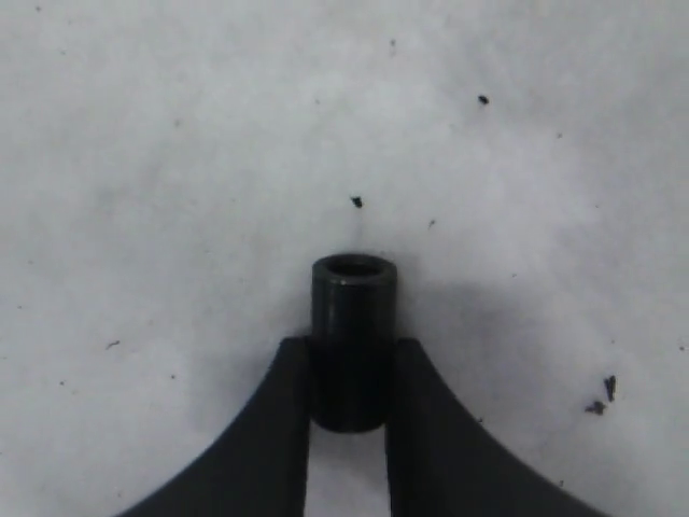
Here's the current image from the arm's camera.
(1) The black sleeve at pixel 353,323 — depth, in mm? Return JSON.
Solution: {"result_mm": 103}
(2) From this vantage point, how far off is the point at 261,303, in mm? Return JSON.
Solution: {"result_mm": 124}
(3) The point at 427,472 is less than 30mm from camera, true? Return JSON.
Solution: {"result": false}
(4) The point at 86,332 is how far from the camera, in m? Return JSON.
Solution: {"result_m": 0.129}
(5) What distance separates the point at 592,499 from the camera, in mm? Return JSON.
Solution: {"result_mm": 128}
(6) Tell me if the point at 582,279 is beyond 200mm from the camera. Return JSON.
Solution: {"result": false}
